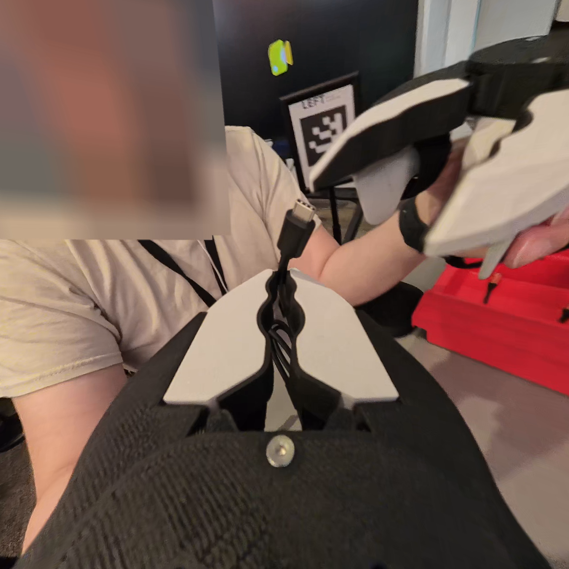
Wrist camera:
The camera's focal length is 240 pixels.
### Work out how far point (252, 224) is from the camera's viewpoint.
I'd say 38.2 cm.

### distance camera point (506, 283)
Somewhere near 38.2 cm.

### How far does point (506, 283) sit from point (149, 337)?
About 54.8 cm, straight-line.

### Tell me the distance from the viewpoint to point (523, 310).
About 33.7 cm.

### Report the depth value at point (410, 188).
It's 14.0 cm away.

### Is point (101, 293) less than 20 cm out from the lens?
no

